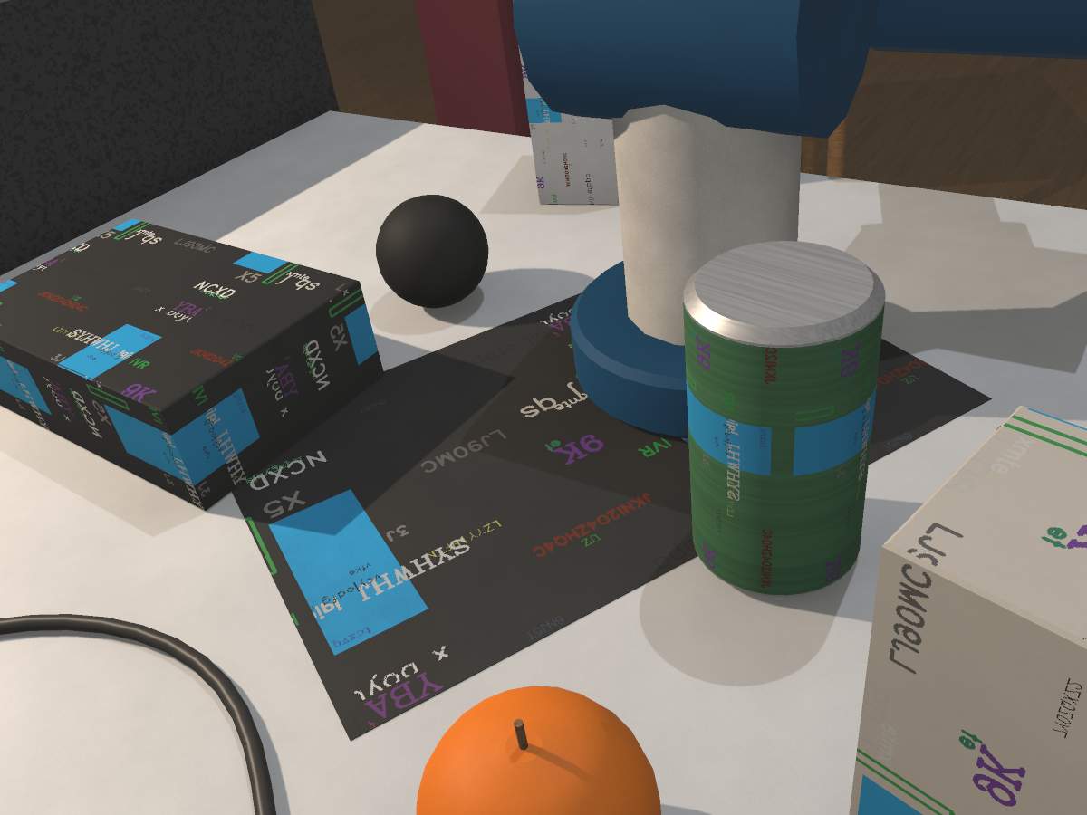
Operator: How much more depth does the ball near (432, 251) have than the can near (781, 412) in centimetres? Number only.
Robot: 22.6
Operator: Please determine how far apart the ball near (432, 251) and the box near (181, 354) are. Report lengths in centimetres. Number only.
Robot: 15.1
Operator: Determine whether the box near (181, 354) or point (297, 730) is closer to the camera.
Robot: point (297, 730)
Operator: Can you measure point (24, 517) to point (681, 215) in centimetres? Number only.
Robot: 34.6
